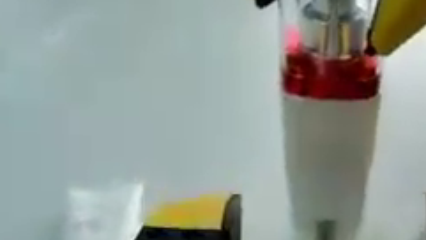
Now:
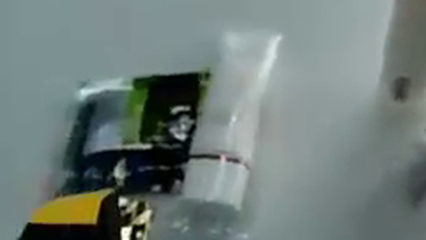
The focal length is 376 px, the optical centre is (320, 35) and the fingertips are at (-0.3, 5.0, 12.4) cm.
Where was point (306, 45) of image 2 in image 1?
[180, 188]
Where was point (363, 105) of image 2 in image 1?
out of view
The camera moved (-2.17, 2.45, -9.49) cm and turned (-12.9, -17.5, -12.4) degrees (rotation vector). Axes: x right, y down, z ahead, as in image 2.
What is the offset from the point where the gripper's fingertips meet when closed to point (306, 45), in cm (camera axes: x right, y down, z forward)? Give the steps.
In image 1: (180, 188)
Lens distortion: too large to triangulate
Estimated depth ≈ 35.8 cm
Right of the camera = (x − centre x) × depth / focal length = (306 − 320) × 35.8 / 376 = -1.3 cm
Down from the camera = (y − centre y) × depth / focal length = (45 − 35) × 35.8 / 376 = 1.0 cm
From the fingertips = (right, down, depth) − fingertips = (-1.3, 1.0, 35.8) − (-0.3, 5.0, 12.4) = (-1.0, -4.0, 23.4) cm
Between the fingers? no
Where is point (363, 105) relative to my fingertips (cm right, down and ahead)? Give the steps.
In image 1: out of view, so can't triangulate
Estimated depth ≈ 30.4 cm
Right of the camera = (x − centre x) × depth / focal length = (363 − 320) × 30.4 / 376 = 3.5 cm
Down from the camera = (y − centre y) × depth / focal length = (105 − 35) × 30.4 / 376 = 5.7 cm
From the fingertips = (right, down, depth) − fingertips = (3.5, 5.7, 30.4) − (-0.3, 5.0, 12.4) = (3.8, 0.7, 18.0) cm
Between the fingers? no
